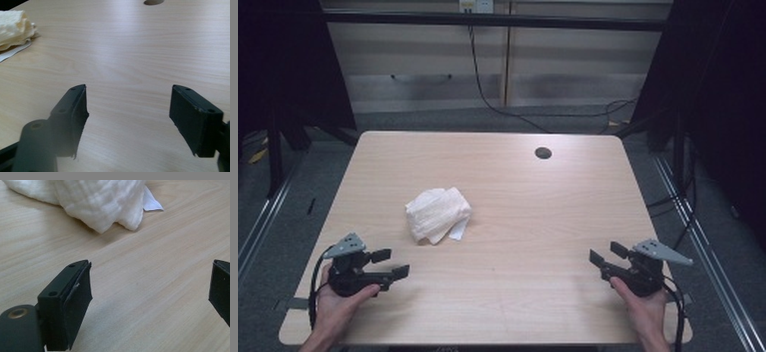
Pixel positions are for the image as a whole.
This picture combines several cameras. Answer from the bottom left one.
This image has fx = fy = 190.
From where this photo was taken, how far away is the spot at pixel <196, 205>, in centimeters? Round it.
24 centimeters from the camera.

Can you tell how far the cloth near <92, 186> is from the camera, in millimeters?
149 millimeters from the camera.

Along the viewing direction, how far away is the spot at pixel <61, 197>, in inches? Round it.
About 6 inches.

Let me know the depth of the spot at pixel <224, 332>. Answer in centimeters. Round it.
It's roughly 14 centimeters from the lens.

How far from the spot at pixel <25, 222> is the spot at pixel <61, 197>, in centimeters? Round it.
Best guess: 4 centimeters.

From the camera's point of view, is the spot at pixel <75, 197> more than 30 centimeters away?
no

